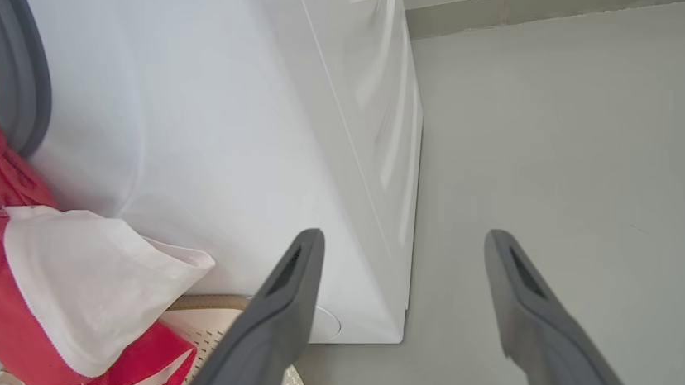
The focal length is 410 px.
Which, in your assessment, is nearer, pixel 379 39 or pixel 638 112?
pixel 379 39

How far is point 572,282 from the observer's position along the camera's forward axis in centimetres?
42.6

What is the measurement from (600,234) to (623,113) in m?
0.247

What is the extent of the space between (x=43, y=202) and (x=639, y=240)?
1.866ft

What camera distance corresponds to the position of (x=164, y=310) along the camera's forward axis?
1.180 ft

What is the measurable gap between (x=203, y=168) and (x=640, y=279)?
1.435ft

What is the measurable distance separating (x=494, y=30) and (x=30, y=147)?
34.27 inches

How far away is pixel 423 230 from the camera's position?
55.5 cm

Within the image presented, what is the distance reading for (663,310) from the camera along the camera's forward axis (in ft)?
1.210

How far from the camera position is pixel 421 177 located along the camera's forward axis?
2.070ft

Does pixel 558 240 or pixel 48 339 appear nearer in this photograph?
pixel 48 339

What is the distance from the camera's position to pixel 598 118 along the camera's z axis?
59.5 centimetres

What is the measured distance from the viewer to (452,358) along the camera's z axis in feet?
1.360

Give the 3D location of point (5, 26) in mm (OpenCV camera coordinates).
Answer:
(-177, -88, 237)

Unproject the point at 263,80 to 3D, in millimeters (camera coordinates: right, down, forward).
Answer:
(-38, -55, 210)

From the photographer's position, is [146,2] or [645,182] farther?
[645,182]

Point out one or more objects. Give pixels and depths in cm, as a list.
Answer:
- washing machine (192, 84): 22.1 cm

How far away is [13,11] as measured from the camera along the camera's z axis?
0.231 meters
